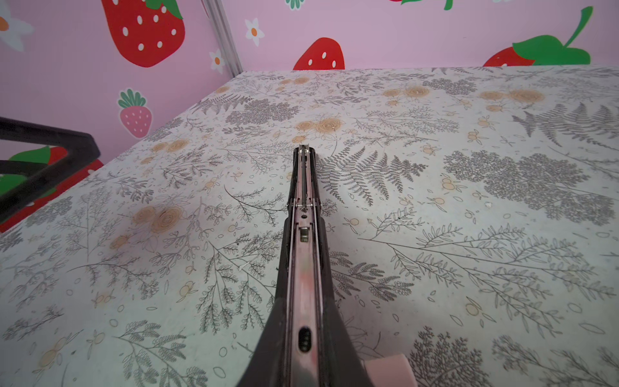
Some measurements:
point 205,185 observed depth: 30.7 cm.
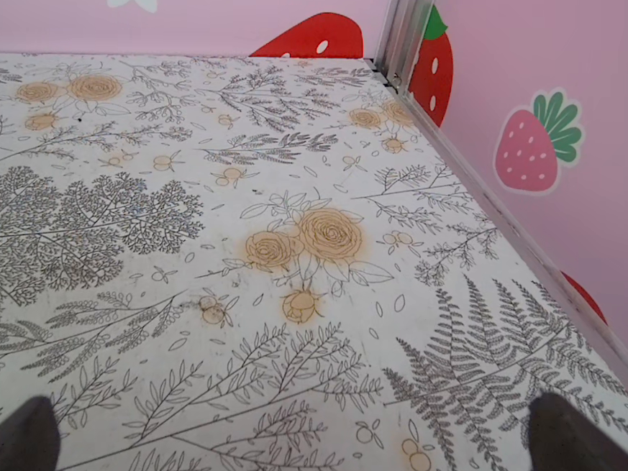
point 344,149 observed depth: 36.9 cm.
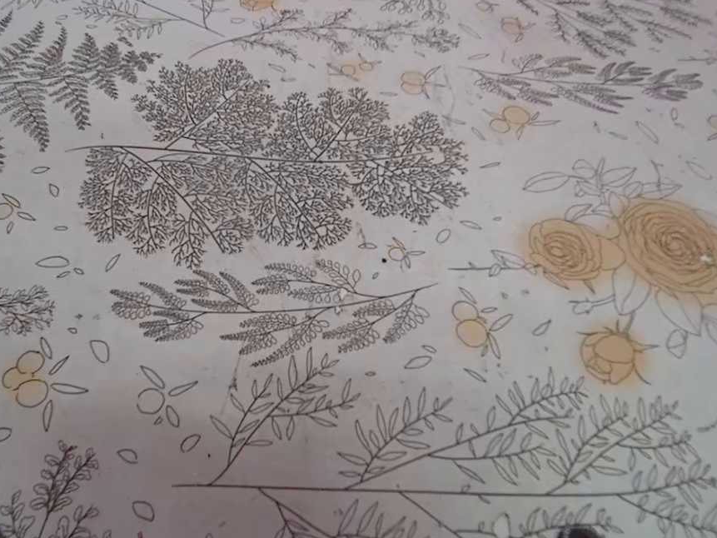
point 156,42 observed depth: 25.5 cm.
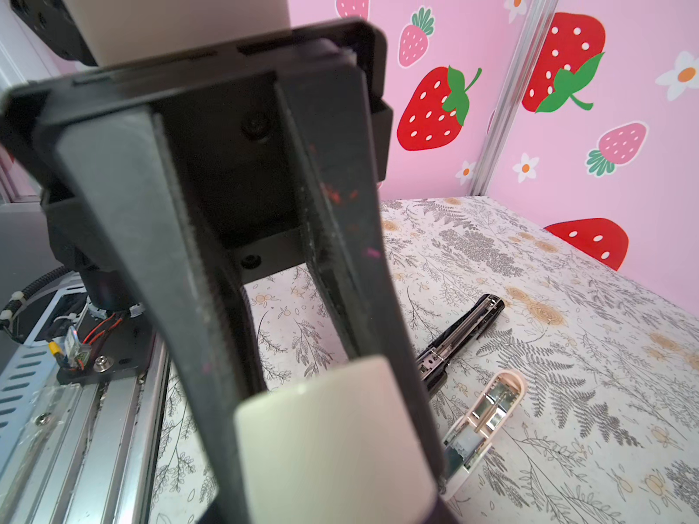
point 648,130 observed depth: 53.2 cm.
